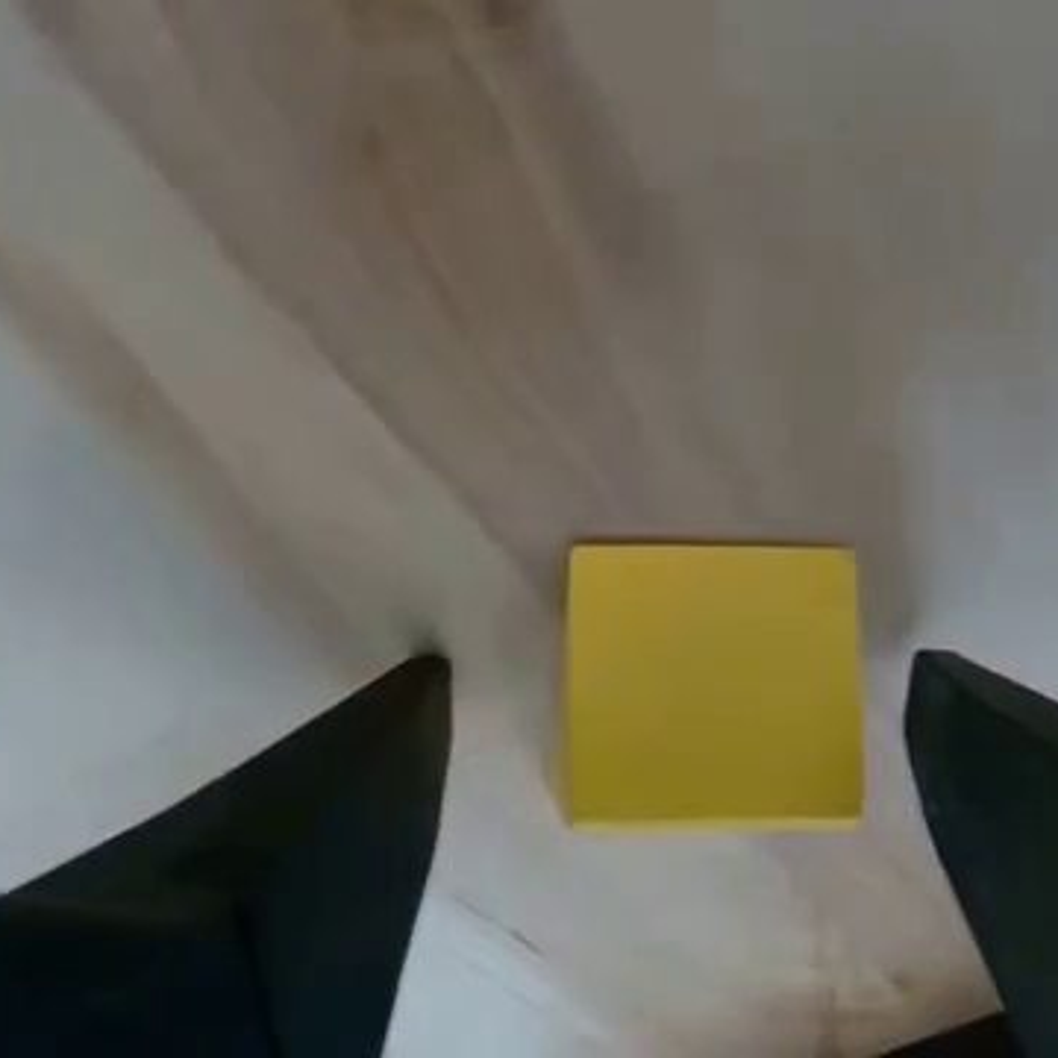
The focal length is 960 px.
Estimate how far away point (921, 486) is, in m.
0.100
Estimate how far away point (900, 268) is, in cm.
8.5
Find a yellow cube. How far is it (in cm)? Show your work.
Location: (712, 683)
Opposite edges: (562, 686), (859, 686)
Size in pixels = 859 − 562 = 297 px
Physical size ≈ 3.1 cm
Depth = focal length × physical size ÷ size in pixels = 960 × 3.1 ÷ 297 = 10.0 cm
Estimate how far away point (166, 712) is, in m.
0.110
